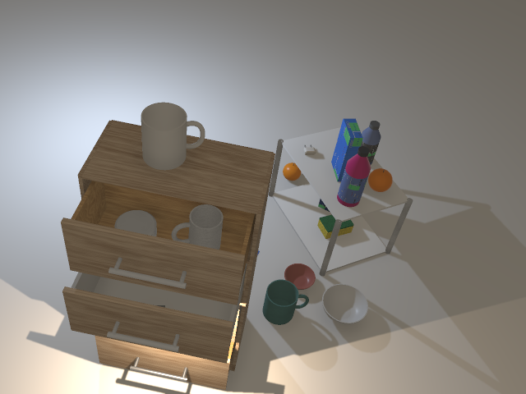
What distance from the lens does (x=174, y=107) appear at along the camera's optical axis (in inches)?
44.83

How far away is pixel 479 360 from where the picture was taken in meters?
1.665

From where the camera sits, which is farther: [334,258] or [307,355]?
[334,258]

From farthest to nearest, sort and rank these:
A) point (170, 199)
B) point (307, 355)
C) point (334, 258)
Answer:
point (334, 258), point (307, 355), point (170, 199)

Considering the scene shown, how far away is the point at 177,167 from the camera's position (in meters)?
1.159

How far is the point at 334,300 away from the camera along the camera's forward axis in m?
1.744

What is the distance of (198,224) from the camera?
48.09 inches

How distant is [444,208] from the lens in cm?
208.7

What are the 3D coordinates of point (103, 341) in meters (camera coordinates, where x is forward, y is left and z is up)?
(1.429, 0.391, -0.355)

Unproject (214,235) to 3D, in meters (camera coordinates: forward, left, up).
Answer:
(1.164, 0.098, -0.078)

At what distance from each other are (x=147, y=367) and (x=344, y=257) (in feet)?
2.348

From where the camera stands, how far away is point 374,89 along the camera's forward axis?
8.398 feet

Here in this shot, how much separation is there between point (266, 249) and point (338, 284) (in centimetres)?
26.1

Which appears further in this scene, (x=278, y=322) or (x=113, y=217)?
(x=278, y=322)

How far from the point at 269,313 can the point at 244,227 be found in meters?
0.491

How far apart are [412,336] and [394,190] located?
434mm

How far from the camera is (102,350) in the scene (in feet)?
4.800
